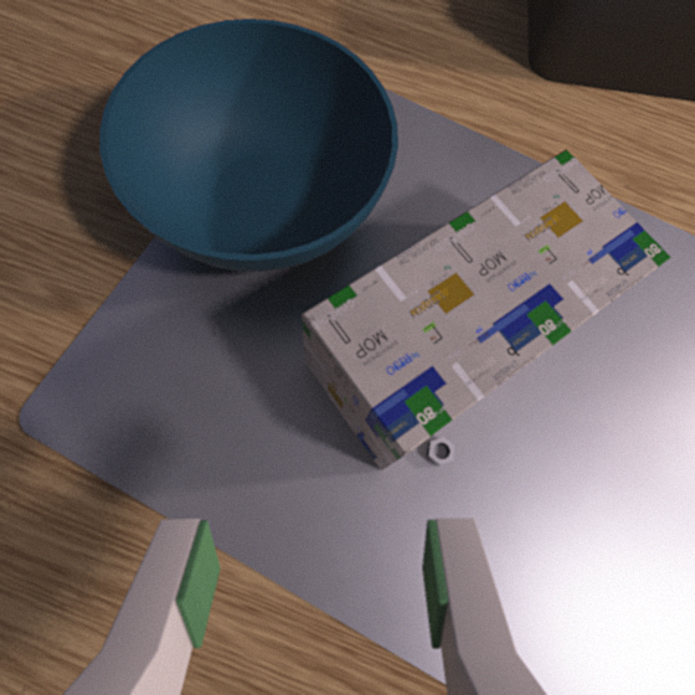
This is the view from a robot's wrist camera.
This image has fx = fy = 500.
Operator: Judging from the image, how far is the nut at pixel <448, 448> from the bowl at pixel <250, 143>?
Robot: 0.220 m
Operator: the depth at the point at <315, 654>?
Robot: 0.236 m
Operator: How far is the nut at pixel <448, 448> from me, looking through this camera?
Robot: 0.265 m
